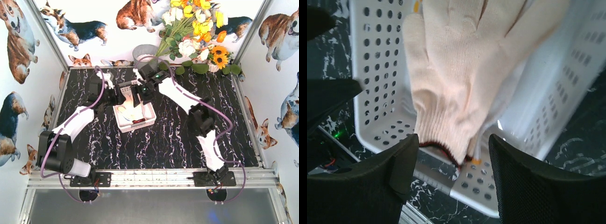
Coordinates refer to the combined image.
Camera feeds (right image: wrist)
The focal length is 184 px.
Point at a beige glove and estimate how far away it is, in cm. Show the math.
Pixel: (456, 79)
Endpoints: (408, 16), (515, 86)
Apparent size = sqrt((515 - 408)^2 + (86 - 16)^2) = 128 px
Physical size: about 14.1 cm
Depth = focal length * physical size / apparent size = 184 * 14.1 / 128 = 20.3 cm
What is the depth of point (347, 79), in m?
0.105
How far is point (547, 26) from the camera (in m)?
0.136
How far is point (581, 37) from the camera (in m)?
0.159
